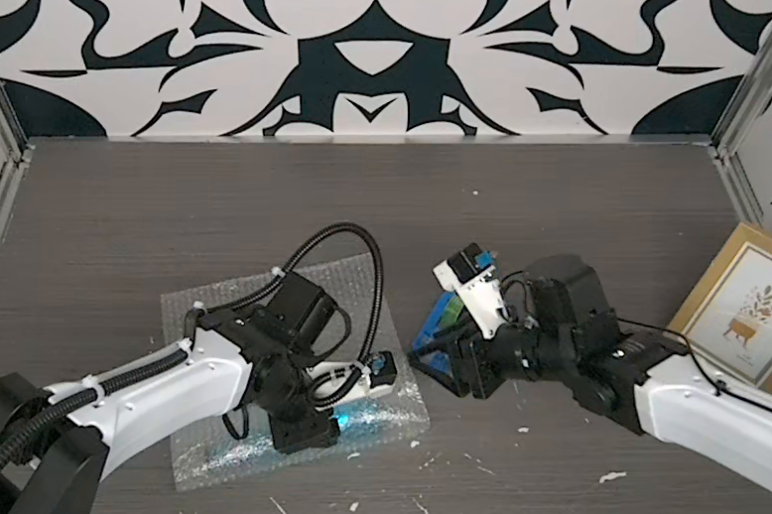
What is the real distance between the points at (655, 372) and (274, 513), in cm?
46.6
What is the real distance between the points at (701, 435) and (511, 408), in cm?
38.1
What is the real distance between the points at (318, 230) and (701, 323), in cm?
53.8
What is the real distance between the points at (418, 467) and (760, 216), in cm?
72.1
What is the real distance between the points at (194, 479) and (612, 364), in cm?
46.7
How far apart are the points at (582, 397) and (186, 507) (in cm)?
47.1
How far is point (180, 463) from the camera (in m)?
0.85
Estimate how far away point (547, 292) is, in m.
0.69
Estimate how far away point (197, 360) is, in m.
0.59
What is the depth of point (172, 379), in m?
0.56
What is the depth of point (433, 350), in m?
0.78
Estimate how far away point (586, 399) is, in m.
0.65
